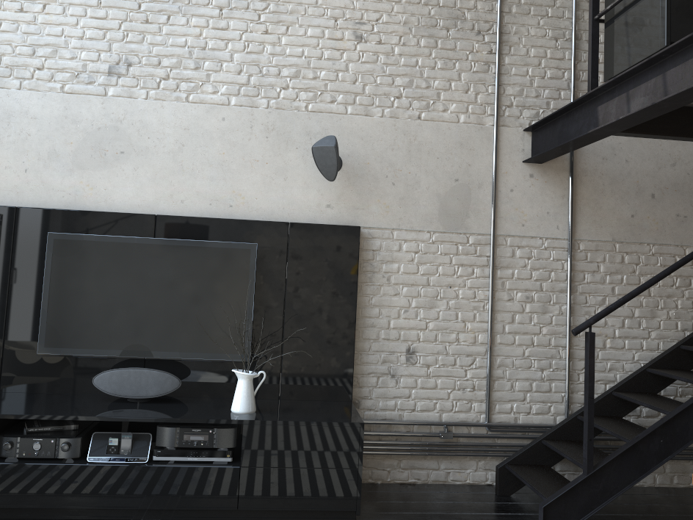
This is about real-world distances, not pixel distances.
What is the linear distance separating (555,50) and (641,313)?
2.02 meters

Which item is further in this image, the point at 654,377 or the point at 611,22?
the point at 654,377

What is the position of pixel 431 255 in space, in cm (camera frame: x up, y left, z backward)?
(3, -59, -456)

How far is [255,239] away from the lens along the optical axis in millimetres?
4330

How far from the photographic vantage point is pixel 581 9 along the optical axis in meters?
4.72

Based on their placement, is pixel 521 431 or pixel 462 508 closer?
pixel 462 508

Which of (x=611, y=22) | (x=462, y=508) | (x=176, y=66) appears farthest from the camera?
(x=176, y=66)

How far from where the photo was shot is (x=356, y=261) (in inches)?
173

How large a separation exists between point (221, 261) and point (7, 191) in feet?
4.86

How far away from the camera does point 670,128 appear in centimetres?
367

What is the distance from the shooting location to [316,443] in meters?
3.75

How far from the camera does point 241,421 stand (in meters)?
3.70

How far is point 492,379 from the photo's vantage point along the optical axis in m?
4.59

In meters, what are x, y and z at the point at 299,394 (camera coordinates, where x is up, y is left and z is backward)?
(-0.88, 0.31, -4.35)

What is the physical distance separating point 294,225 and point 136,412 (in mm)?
1502

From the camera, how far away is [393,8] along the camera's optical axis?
4566mm

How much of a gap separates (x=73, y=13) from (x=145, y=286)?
1.93 metres

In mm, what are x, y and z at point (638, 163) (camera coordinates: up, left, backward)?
(710, -2148, -4733)

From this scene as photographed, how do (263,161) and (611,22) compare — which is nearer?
(611,22)

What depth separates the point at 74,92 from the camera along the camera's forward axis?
431cm

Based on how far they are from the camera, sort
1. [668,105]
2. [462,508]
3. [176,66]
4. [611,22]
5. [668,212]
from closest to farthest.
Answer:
1. [668,105]
2. [611,22]
3. [462,508]
4. [176,66]
5. [668,212]

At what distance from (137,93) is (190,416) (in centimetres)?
218

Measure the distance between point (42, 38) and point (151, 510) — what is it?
3.08m
